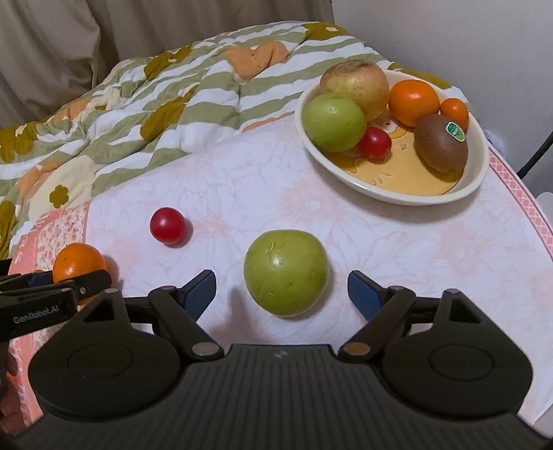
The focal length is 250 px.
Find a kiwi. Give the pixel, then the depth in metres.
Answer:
(441, 143), 0.188 metres

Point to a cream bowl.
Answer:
(397, 191)

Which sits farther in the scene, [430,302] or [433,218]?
[433,218]

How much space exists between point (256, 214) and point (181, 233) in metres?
0.07

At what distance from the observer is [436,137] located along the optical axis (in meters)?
0.19

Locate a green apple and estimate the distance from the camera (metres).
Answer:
[286, 271], 0.143 metres

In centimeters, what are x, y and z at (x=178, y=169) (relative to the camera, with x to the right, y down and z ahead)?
(-11.0, -4.7, 26.0)

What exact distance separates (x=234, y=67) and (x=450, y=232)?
707 mm

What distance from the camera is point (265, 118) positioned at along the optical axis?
0.56 metres

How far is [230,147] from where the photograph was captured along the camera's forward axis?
26.6cm

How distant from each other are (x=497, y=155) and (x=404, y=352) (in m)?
0.28

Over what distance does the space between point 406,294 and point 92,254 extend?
0.760ft

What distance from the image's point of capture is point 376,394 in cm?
4.0

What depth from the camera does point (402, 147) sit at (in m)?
0.23

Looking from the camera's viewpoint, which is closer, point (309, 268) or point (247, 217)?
point (309, 268)

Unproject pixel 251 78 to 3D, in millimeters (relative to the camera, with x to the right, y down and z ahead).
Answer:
(-85, -400, 693)

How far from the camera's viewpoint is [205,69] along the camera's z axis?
0.71 metres

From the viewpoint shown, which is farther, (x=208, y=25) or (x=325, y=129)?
(x=208, y=25)

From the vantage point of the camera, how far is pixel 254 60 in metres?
0.70

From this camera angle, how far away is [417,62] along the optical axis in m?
0.71
